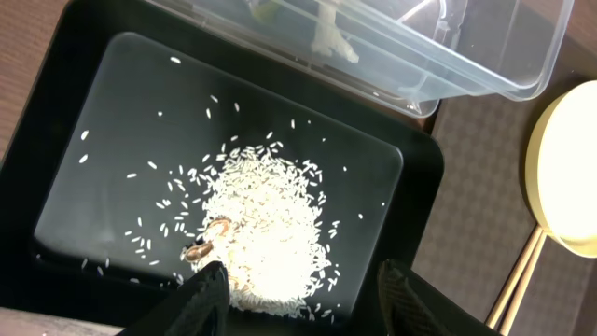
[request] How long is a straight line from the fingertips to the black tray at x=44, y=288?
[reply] Something like 183 millimeters.
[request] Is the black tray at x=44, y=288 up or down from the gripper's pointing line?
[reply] It's down.
